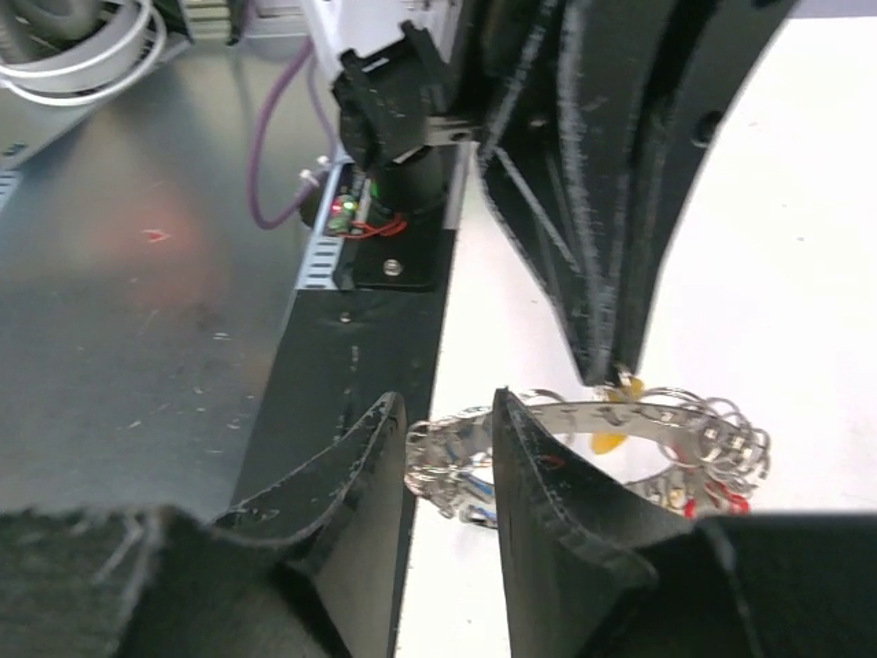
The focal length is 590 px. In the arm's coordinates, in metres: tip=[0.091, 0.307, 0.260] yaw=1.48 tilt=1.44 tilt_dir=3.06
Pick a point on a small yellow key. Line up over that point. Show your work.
Small yellow key: at (628, 394)
Where the gripper would land: (497, 579)
Offset right in the image ≈ 0.053 m
Offset up in the image ≈ 0.022 m
Image right, in the arm's axes = (cos(yaw), sin(yaw)) = (cos(1.48), sin(1.48)) = (0.091, 0.996)
Image up, in the arm's axes = (-sin(yaw), cos(yaw)) = (-0.996, 0.091)
Move = offset right × image right + offset up × image up = 0.053 × (0.091, 0.996) + 0.022 × (-0.996, 0.091) = (-0.017, 0.055) m
Goal = tip + move = (0.091, 0.307) + (-0.017, 0.055) = (0.074, 0.362) m
Distance to move = √((-0.017)² + 0.055²) = 0.058 m
Already lined up (within 0.02 m)? 0.058 ≥ 0.02, so no
